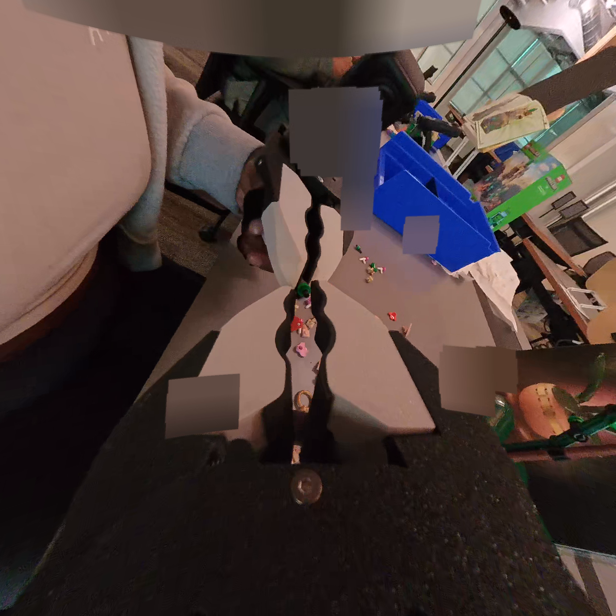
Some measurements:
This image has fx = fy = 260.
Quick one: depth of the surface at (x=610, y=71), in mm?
800 mm
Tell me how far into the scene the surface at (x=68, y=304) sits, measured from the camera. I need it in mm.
221 mm
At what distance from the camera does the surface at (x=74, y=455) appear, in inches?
9.0 in
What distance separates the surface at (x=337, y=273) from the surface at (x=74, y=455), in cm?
33.9 cm
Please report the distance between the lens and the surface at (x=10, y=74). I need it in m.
0.097 m
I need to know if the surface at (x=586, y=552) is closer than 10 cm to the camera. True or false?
false
